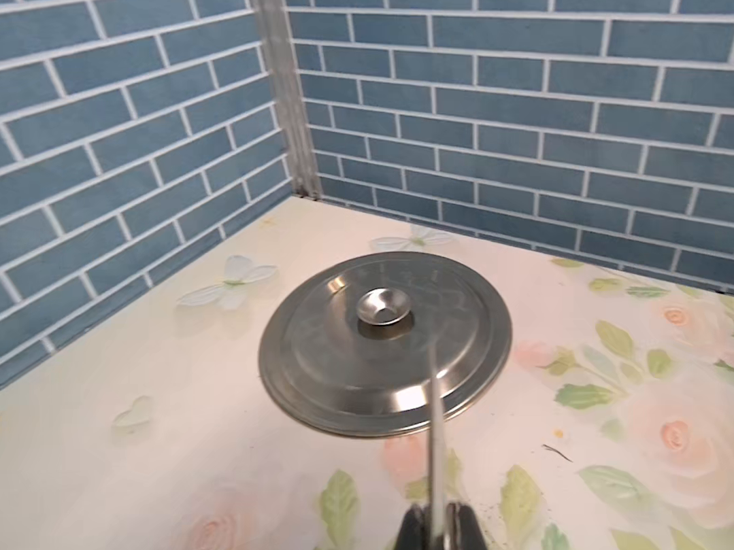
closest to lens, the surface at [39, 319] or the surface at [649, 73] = the surface at [649, 73]
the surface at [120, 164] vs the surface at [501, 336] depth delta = 4.7 inches
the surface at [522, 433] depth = 14.6 inches
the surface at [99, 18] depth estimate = 20.2 inches
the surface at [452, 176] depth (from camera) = 24.9 inches
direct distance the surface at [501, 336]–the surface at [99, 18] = 20.3 inches
